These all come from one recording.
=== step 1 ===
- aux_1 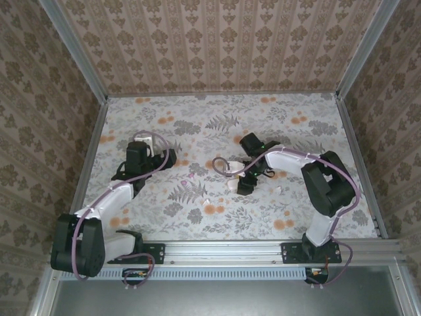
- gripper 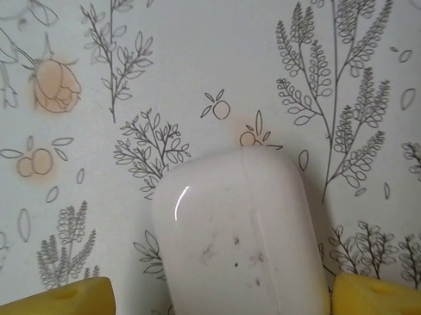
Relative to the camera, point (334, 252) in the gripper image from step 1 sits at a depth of 10.4 centimetres.
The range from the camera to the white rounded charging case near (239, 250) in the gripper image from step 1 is 9.0 centimetres.
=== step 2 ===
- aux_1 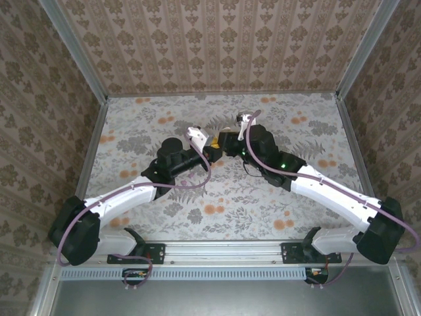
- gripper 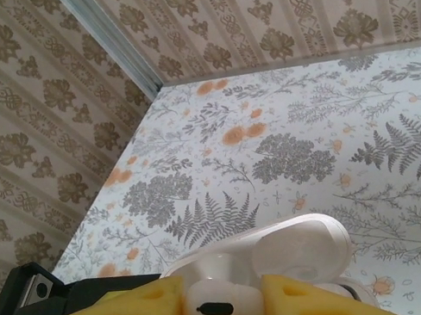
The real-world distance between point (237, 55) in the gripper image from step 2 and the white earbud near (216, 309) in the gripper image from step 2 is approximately 66.1 centimetres.
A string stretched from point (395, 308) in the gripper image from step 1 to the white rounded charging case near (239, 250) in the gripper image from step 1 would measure 3.8 centimetres.
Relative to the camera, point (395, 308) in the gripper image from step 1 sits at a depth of 6.8 centimetres.
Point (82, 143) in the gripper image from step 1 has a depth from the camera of 11.5 centimetres.
